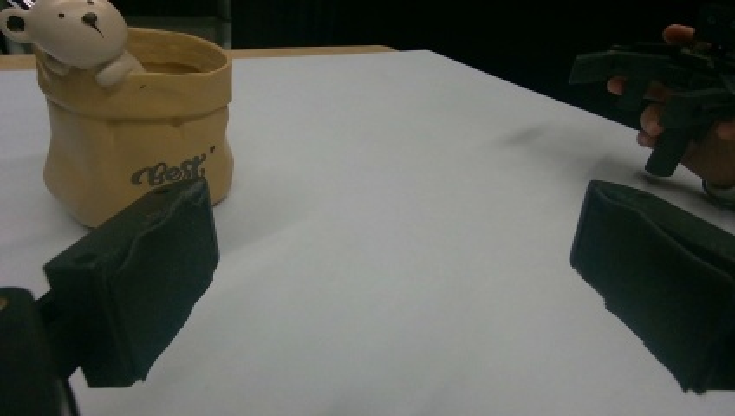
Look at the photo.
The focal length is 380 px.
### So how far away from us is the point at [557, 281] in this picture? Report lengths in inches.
8.6 in.

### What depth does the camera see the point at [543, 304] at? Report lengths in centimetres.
19.9 cm.

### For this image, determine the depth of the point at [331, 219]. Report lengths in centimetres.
22.3 cm.

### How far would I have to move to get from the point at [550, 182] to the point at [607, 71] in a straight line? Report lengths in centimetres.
11.6 cm.

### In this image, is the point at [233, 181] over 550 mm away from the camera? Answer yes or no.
No.

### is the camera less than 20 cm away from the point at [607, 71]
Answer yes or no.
No.

